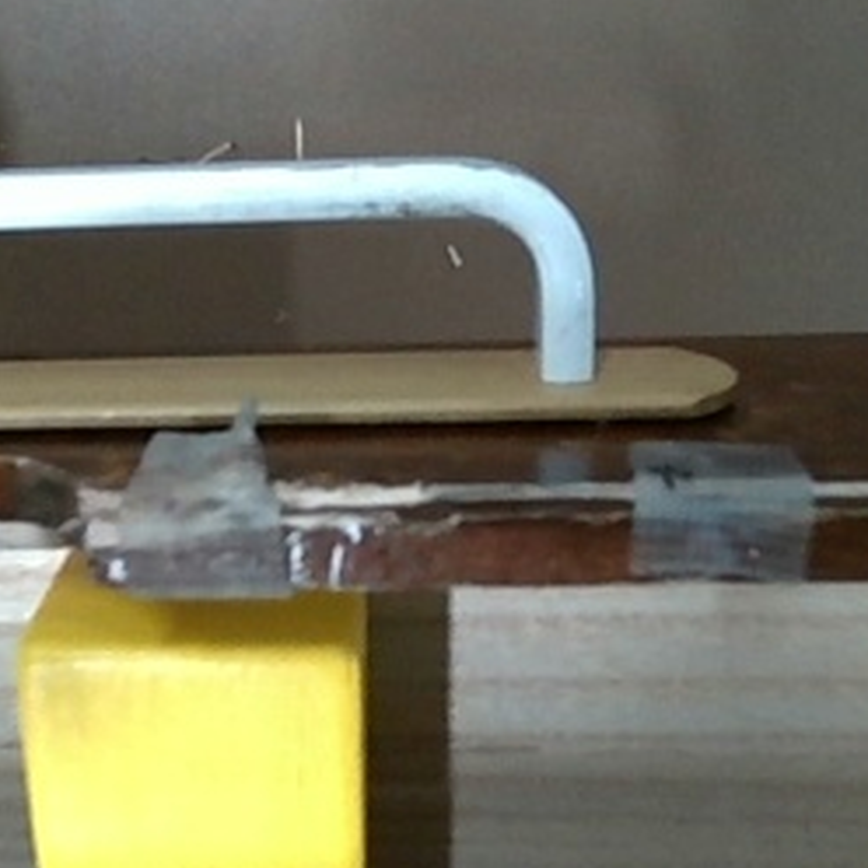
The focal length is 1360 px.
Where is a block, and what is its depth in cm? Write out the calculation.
Location: (197, 761)
Edge pixels: (21, 744), (364, 749)
Span in the image = sqrt((364 - 21)**2 + (749 - 744)**2) = 343 px
Physical span ~ 4.9 cm
Distance from the camera = focal length * physical span / span in the image = 1360 * 4.9 / 343 = 19.4 cm
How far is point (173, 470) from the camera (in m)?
0.17
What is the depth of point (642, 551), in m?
0.15
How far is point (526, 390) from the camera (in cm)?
18.4
